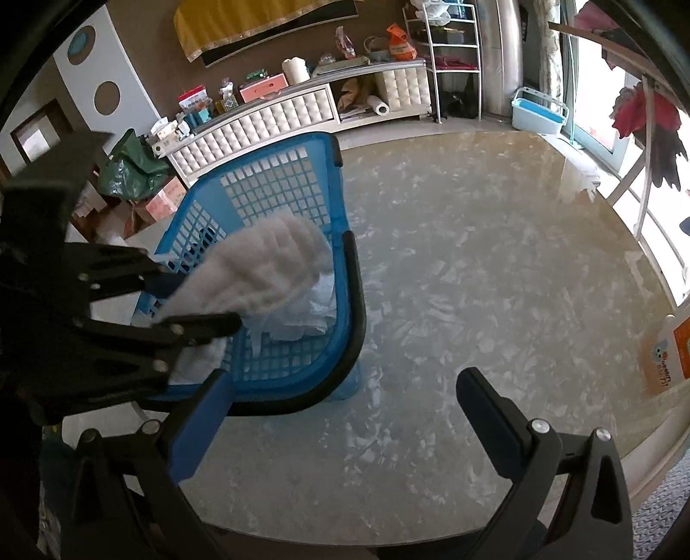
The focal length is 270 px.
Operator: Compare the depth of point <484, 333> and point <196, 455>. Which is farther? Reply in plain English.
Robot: It's point <484, 333>.
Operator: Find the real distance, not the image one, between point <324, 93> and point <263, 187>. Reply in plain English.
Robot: Around 1.293 metres, point to point.
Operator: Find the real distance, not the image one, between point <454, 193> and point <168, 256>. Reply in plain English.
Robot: Looks like 0.355 metres.
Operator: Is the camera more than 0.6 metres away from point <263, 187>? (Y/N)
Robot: N
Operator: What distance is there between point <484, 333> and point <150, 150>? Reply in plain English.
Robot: Roughly 1.903 metres in a straight line.
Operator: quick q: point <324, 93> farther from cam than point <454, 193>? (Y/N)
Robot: Y
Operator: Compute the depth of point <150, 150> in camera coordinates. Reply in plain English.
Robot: It's 1.137 metres away.
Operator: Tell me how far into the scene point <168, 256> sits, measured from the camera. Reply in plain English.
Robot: 0.194 metres from the camera.
